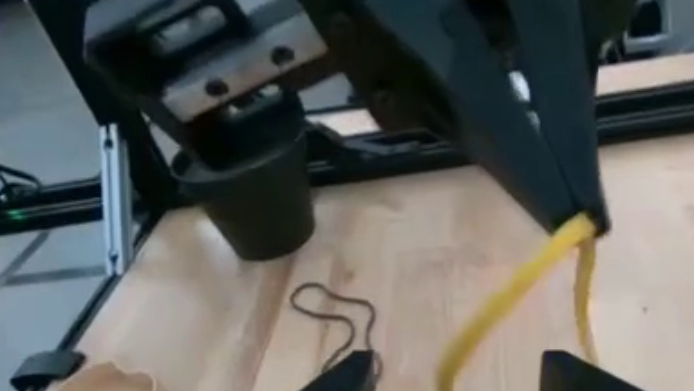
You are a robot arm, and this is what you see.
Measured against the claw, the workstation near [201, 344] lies left.
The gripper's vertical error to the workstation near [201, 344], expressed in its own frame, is 6 inches down.
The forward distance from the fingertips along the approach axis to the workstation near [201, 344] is 13 inches.
